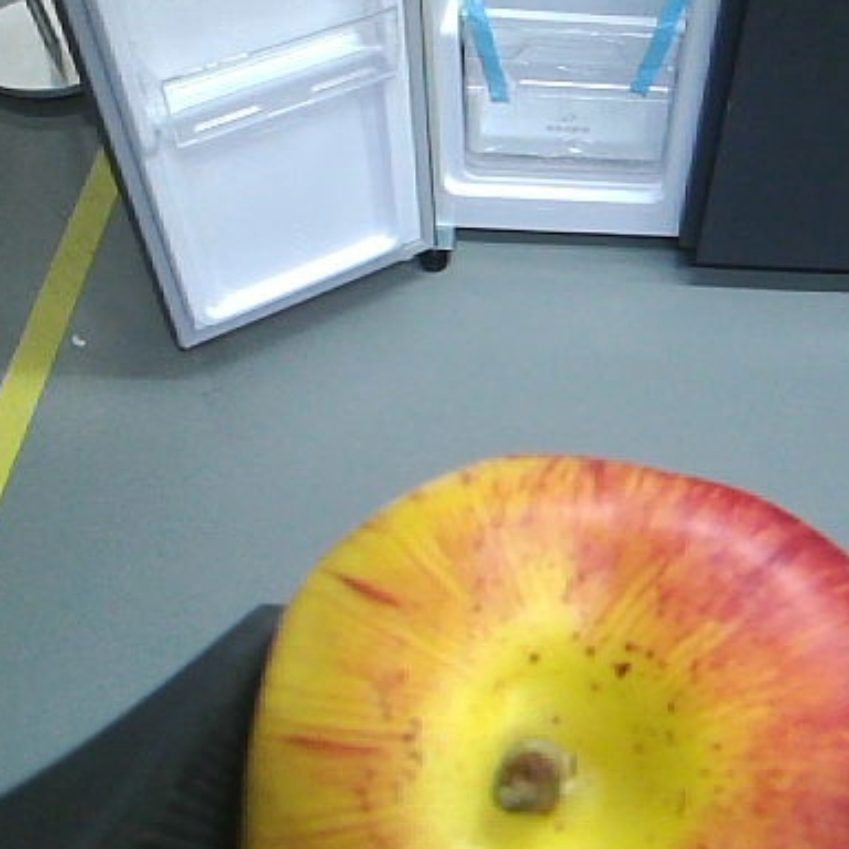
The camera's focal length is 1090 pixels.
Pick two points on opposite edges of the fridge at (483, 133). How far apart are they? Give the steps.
True size: about 75.7 cm
Endpoints: (105, 133), (697, 133)
Apparent size = 697 - 105 = 592 px
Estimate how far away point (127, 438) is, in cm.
139.6
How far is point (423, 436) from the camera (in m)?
1.423
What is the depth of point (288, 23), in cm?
117.9
